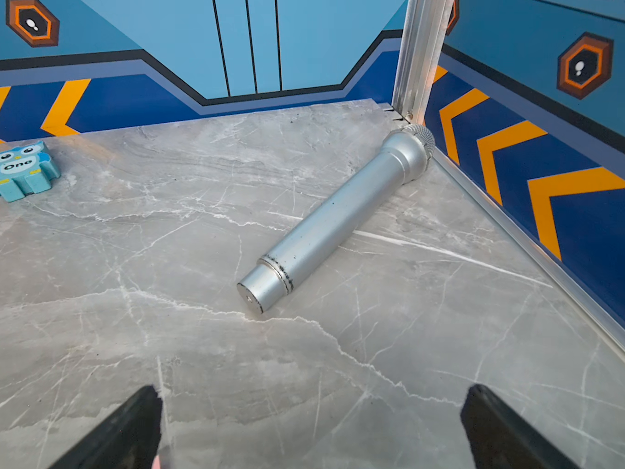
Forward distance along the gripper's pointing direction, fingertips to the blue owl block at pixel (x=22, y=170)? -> 0.22 m.
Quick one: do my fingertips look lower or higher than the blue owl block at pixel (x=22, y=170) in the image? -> Lower.
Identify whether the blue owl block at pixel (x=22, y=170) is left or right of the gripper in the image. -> Left.
